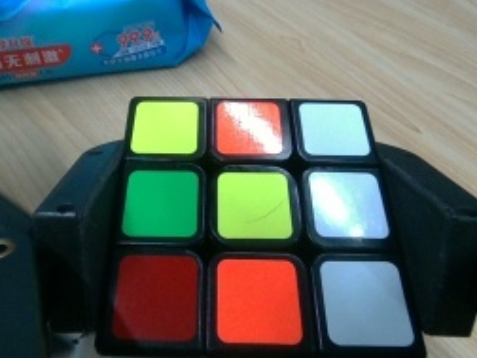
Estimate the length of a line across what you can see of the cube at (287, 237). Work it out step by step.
Actual size ≈ 4.9 cm
Edges: (112, 237), (394, 237)
Size in pixels = 394 - 112 = 282 px
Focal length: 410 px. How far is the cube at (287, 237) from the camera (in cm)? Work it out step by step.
Distance from the camera = focal length · actual size / size in pixels = 410 · 4.9 / 282 = 7.1 cm
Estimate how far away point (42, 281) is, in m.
0.06
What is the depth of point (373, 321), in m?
0.06
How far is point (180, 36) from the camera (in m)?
0.25
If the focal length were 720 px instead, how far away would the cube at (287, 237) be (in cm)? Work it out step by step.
Distance from the camera = focal length · actual size / size in pixels = 720 · 4.9 / 282 = 12.5 cm
